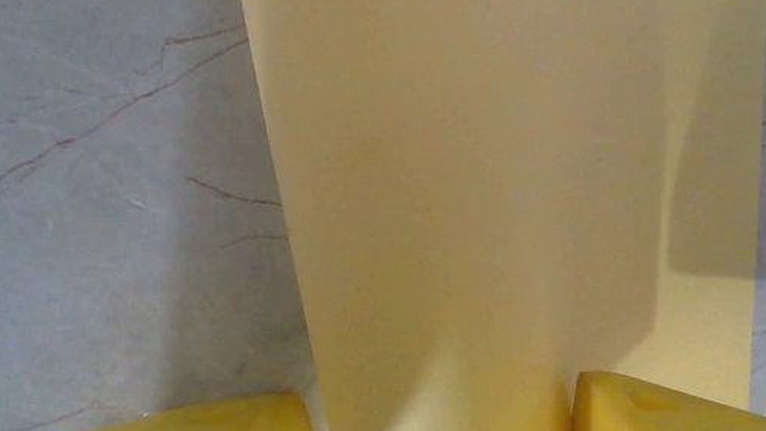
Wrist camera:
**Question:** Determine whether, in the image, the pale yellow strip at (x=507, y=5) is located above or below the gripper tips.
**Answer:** above

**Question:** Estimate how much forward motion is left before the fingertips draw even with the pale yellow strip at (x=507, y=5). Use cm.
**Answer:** roughly 1.6 cm

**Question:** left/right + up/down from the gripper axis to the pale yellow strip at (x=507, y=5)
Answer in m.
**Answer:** right 0.011 m, up 0.058 m

